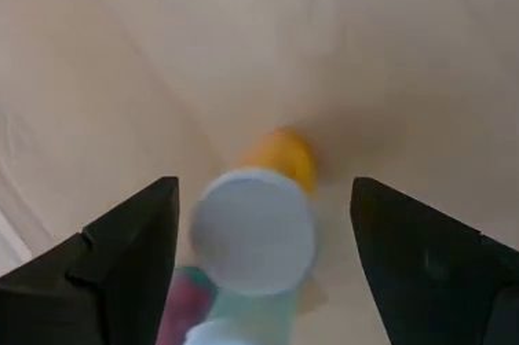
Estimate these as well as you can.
Question: If a scanner read this picture from top to bottom, which of the white-capped bottle at 255,231 or the orange bottle at 281,157 would get scanned first?
Answer: the orange bottle

Question: Using the usual image convention with the origin at the top-left corner, which has a smaller row index: the white-capped bottle at 255,231 or the orange bottle at 281,157?
Answer: the orange bottle

